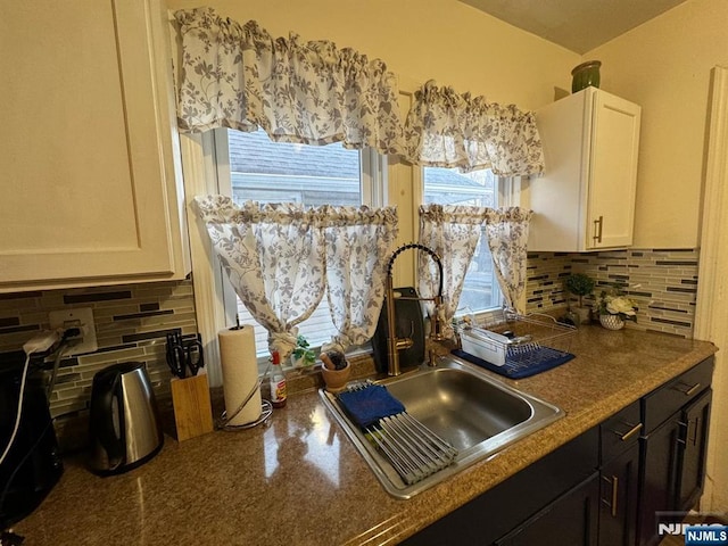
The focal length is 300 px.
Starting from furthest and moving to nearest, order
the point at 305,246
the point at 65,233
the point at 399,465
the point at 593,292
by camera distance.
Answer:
the point at 593,292 > the point at 305,246 > the point at 399,465 > the point at 65,233

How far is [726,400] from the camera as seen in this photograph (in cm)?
147

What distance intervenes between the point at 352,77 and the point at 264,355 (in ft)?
3.53

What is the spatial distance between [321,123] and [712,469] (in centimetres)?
246

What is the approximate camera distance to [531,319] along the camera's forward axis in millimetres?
1771

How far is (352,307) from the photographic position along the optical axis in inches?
48.1

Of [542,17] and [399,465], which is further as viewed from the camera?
[542,17]

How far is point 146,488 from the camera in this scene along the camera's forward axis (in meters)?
0.70

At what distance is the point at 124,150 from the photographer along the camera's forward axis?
613 mm

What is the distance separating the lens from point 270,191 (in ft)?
3.68

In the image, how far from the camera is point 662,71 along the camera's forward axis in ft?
4.90

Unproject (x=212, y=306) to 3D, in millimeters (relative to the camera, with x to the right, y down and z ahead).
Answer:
(-505, 112, 1013)

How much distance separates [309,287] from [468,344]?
76 cm

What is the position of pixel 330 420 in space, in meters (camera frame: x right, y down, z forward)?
(-0.10, 0.46, 0.95)

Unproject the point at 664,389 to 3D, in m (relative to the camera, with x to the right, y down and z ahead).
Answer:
(1.15, 0.44, 1.16)

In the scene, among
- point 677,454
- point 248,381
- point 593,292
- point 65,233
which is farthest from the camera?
point 593,292

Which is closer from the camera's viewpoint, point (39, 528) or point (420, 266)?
point (39, 528)

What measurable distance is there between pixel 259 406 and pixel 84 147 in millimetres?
775

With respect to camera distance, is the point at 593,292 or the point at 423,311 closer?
the point at 423,311

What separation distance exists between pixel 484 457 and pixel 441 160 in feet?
3.66

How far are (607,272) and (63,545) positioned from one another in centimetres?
239

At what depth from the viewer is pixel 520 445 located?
79cm

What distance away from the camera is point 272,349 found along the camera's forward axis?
1045 millimetres
